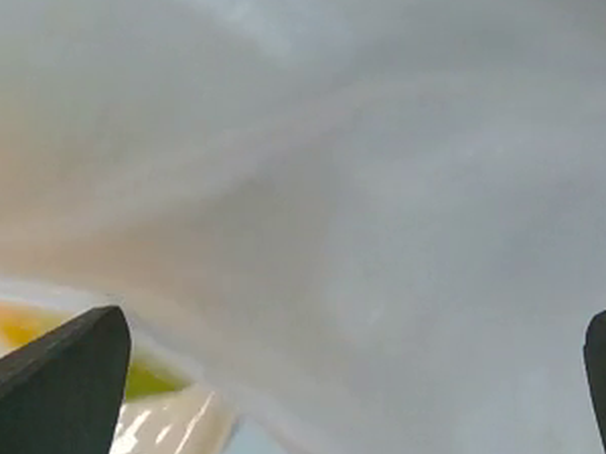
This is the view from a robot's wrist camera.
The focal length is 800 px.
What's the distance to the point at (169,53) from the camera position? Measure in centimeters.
It's roughly 24.5 centimeters from the lens.

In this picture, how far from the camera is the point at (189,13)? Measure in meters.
I'd estimate 0.239 meters.

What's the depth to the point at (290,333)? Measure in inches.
Depth: 10.7 inches.

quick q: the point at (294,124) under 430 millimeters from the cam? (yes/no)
yes

